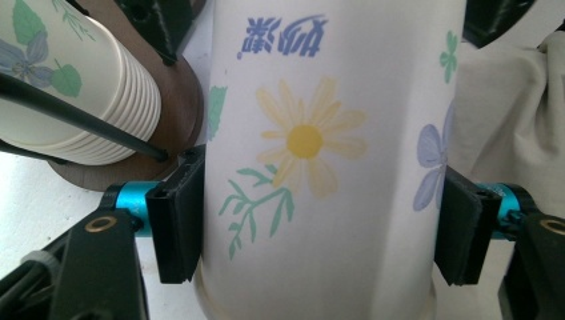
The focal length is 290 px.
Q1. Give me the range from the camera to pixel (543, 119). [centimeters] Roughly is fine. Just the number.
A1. 29

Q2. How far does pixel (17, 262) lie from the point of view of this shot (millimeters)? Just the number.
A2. 179

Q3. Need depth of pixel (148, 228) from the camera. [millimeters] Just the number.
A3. 68

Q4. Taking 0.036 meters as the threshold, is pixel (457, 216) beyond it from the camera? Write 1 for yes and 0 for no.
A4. 1

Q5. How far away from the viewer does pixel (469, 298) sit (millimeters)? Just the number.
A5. 272

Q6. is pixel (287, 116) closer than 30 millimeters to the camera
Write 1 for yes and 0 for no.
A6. 0

